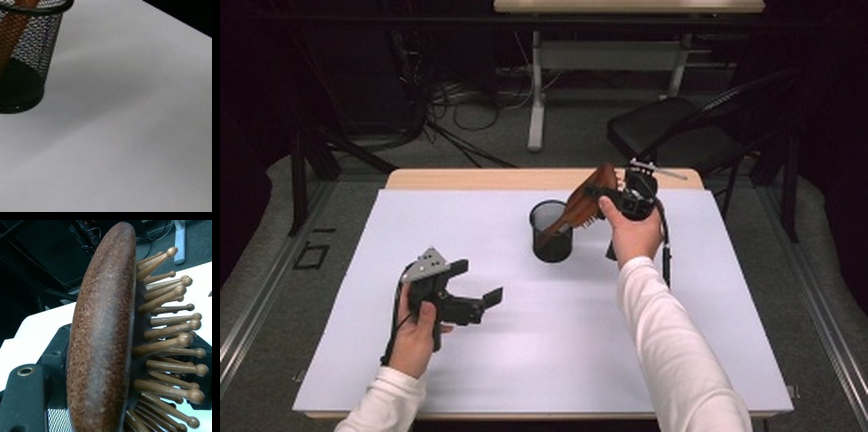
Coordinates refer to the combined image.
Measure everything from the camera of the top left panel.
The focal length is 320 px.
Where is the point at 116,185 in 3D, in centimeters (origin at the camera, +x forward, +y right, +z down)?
(25.1, 0.8, 6.2)

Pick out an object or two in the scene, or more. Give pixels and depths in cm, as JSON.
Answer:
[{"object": "cup", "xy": [13, 38], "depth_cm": 23.1}]

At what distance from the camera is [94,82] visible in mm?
352

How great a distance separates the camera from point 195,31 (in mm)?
563

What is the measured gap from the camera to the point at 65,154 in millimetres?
256

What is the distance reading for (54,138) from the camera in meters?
0.267

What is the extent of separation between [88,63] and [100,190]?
0.590 ft

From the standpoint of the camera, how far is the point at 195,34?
551 mm

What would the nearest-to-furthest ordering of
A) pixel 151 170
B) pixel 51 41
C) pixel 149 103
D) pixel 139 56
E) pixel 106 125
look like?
pixel 51 41, pixel 151 170, pixel 106 125, pixel 149 103, pixel 139 56

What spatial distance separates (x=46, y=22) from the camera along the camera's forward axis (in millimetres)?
233

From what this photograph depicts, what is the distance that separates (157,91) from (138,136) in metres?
0.091

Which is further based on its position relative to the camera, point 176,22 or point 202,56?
point 176,22

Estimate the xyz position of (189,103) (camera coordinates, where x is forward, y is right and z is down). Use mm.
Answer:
(381, 92, -3)

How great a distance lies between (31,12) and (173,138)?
0.600ft

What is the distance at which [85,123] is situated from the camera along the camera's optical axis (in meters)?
0.295

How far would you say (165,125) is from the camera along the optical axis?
333 millimetres

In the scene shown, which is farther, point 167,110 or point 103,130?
point 167,110

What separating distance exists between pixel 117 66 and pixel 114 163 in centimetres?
15.8
